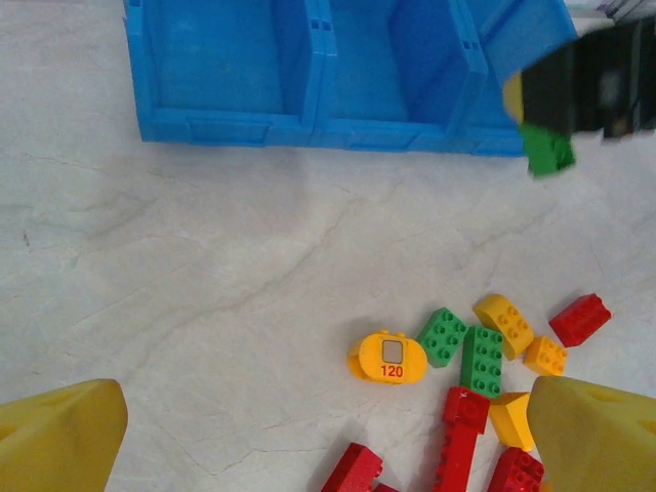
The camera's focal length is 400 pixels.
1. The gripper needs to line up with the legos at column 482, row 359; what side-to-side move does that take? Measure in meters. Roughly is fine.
right: 0.15 m
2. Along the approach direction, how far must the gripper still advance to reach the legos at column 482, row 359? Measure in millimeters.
approximately 227 mm
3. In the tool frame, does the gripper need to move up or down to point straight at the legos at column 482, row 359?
down
